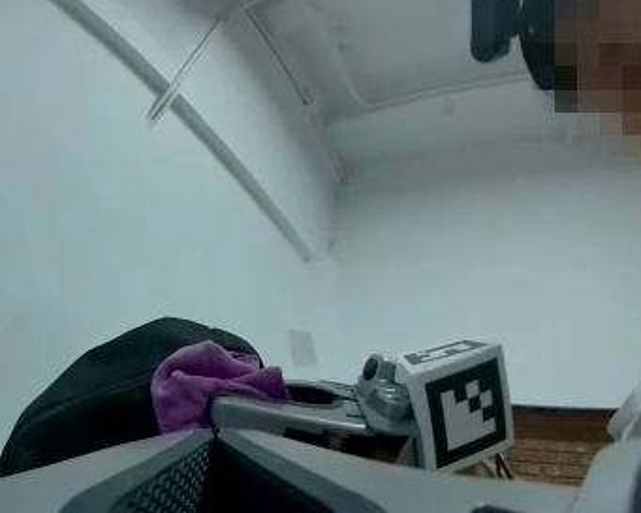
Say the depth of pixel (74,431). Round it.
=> 13 cm
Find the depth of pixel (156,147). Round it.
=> 88 cm
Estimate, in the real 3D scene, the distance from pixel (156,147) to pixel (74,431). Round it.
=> 100 cm
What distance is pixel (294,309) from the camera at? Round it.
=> 167 cm
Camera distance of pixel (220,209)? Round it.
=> 117 cm
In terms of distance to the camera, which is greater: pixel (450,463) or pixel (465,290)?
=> pixel (465,290)
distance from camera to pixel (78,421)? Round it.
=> 13 cm
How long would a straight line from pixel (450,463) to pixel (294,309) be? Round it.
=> 156 cm
